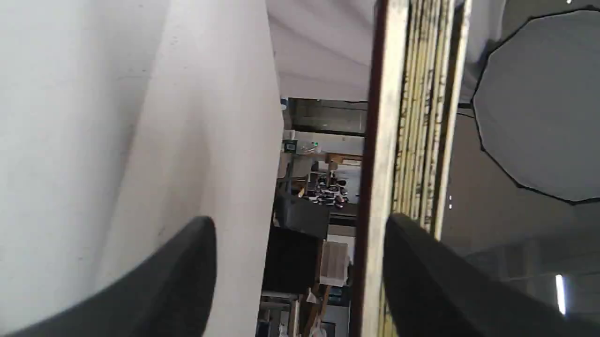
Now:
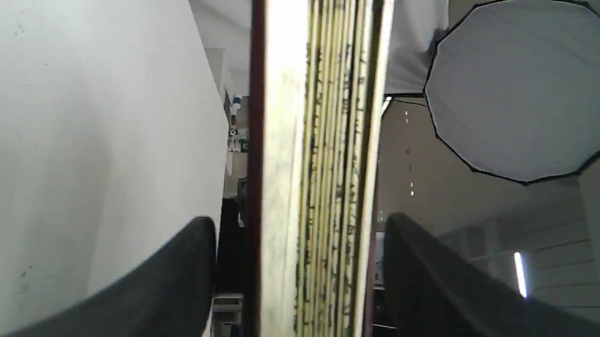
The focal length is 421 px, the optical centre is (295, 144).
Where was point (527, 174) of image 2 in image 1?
[574, 193]
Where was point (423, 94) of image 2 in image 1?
[470, 105]
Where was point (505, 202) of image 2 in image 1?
[550, 222]
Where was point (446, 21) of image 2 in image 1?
[499, 33]
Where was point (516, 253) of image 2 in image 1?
[558, 276]
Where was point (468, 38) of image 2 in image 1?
[521, 51]
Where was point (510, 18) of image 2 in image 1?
[566, 33]
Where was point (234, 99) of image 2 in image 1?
[280, 100]
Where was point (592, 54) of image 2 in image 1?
out of view
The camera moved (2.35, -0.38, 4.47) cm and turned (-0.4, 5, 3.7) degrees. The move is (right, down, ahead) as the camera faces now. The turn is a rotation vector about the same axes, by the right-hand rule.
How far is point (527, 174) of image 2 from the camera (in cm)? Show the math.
In image 1: (574, 193)
Lens distortion: small
Without the rotation = (574, 193) rotated by (0.4, -5, -3.7) degrees = (526, 172)
Parallax in y = 172 - 174 = -2 px, too small to triangulate
Estimated depth ~ 203.7 cm
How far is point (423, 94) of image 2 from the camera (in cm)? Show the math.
In image 1: (470, 105)
Lens distortion: small
Without the rotation = (470, 105) rotated by (0.4, -5, -3.7) degrees = (426, 94)
Parallax in x = 426 - 423 = 3 px, too small to triangulate
Estimated depth ~ 237.6 cm
